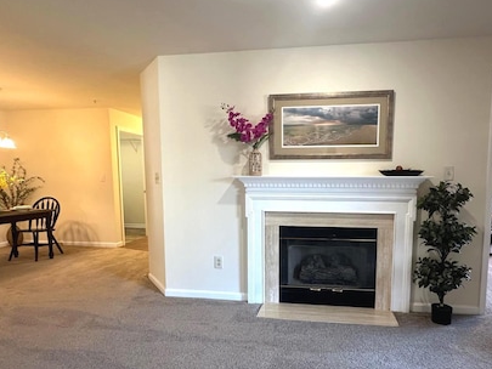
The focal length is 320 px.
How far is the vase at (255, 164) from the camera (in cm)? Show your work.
Edges: (255, 149), (255, 176)
Actual size ≈ 24.2 cm
Size in pixels = 176 - 149 = 27 px
Depth = focal length * actual size / size in pixels = 320 * 24.2 / 27 = 286.8 cm
